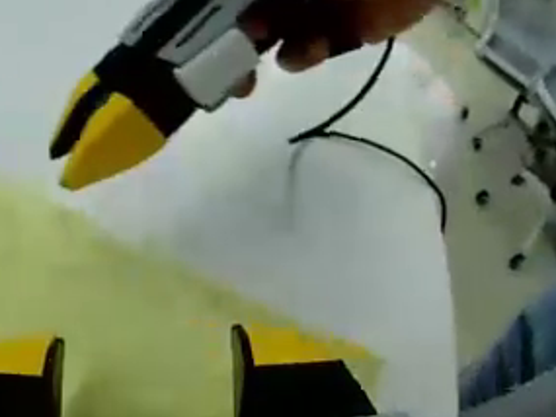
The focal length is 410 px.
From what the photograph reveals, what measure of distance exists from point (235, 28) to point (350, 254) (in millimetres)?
149

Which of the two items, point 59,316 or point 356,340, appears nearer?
point 59,316

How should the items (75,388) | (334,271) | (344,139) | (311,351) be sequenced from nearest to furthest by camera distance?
1. (311,351)
2. (75,388)
3. (334,271)
4. (344,139)

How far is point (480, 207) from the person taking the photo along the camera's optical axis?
5.648 feet

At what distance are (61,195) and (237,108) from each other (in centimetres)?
16.9

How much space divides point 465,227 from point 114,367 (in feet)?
5.520

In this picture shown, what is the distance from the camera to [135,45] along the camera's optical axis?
7.32 inches

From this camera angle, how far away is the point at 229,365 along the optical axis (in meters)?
0.183

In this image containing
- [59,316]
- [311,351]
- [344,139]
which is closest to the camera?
[311,351]

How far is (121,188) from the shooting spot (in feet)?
0.807

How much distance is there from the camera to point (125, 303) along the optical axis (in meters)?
0.191

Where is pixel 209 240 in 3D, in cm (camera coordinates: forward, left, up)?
(23.4, 3.8, -1.8)

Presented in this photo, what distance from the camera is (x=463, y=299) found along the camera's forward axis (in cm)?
134.5

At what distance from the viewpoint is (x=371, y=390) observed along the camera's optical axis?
0.189 meters

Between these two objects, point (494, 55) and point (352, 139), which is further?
point (494, 55)

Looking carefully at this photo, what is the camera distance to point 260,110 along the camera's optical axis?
346 mm

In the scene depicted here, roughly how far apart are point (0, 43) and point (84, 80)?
0.944 feet

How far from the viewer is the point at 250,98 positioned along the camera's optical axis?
35.8 cm

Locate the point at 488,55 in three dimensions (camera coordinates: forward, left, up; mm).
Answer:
(1847, -1145, 695)

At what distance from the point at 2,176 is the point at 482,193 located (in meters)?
1.911

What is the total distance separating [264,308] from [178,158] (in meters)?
0.127

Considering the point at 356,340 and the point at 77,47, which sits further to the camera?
the point at 77,47

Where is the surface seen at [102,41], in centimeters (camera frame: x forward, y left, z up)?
(39.5, 18.7, 18.2)
